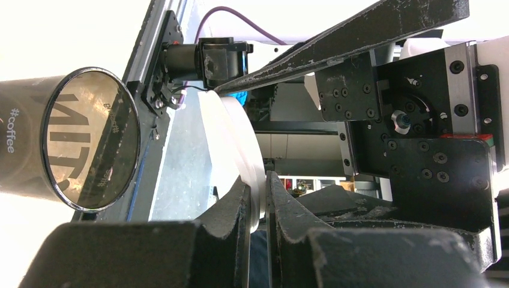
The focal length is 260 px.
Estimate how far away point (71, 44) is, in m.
0.252
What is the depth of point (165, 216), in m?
0.466
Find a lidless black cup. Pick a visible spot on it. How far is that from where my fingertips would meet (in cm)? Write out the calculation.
Where the fingertips would meet: at (258, 177), depth ≈ 14.9 cm
Lidless black cup: at (50, 172), depth ≈ 12.2 cm
Ahead = object depth − fingertip depth = 12.2 − 14.9 = -2.7 cm
Right of the fingertips ≈ -9.9 cm
Down from the fingertips ≈ -0.6 cm
Total distance = √(ahead² + right² + down²) = √((-2.7)² + (-9.9)² + (-0.6)²) = 10.3 cm
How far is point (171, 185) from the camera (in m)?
0.493
